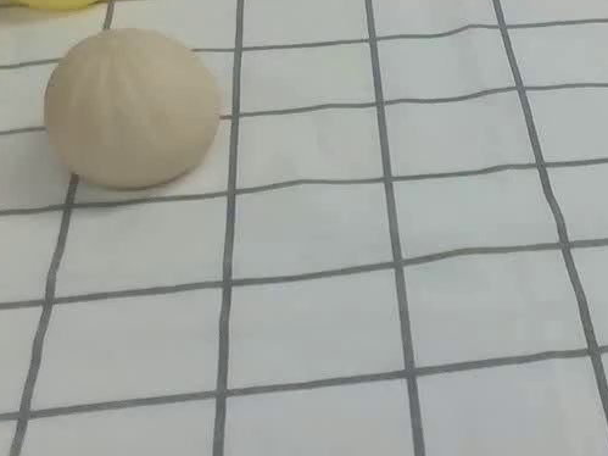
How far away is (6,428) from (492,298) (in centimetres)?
12.8

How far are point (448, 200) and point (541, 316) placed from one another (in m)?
0.055

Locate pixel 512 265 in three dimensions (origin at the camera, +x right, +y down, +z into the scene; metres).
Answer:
(0.058, 0.010, 0.306)

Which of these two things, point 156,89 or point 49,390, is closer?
point 49,390

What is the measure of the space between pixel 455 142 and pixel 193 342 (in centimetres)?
10.9

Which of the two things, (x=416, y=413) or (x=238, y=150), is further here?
(x=238, y=150)

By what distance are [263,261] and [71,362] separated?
5.9 centimetres

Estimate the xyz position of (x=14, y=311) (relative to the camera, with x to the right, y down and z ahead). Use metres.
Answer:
(-0.078, 0.023, 0.318)

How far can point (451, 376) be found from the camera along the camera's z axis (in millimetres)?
279

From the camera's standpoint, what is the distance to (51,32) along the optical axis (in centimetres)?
42.8

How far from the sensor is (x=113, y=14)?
1.434ft

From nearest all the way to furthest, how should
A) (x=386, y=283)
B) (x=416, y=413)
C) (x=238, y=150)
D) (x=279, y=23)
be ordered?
(x=416, y=413) → (x=386, y=283) → (x=238, y=150) → (x=279, y=23)

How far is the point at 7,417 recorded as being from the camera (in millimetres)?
289

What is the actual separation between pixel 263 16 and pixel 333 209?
0.118 metres

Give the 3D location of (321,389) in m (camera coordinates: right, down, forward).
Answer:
(0.004, 0.041, 0.282)

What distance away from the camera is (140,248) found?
33.1cm

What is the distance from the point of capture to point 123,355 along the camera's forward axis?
300 mm

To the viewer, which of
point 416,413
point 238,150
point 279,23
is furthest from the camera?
point 279,23

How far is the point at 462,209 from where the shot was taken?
0.327 metres

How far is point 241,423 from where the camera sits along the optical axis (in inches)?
10.92

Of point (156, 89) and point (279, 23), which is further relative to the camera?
point (279, 23)

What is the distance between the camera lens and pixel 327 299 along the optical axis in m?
0.305

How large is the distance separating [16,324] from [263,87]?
0.123 metres
